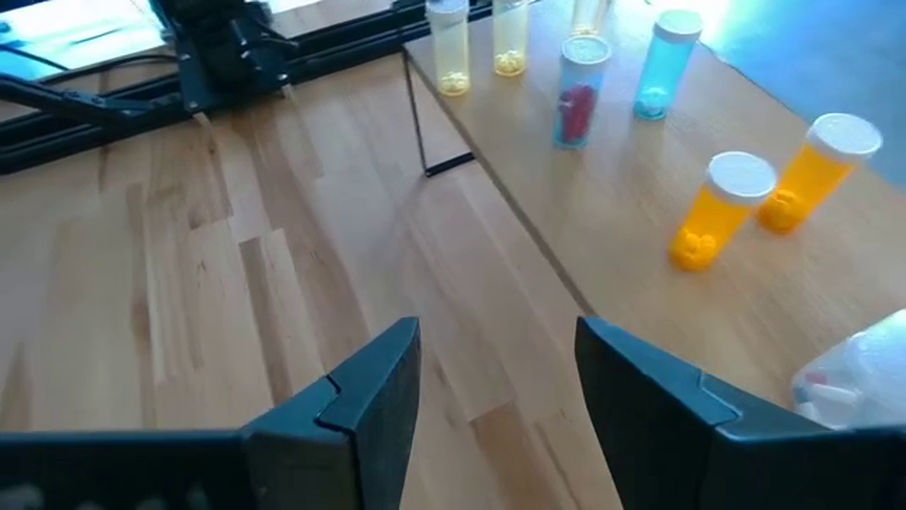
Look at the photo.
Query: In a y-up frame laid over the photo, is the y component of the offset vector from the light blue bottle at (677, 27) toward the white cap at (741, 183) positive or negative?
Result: Negative
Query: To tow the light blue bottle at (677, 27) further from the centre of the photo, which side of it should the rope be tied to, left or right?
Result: Right
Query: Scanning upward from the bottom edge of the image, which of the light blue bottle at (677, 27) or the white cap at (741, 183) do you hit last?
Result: The light blue bottle
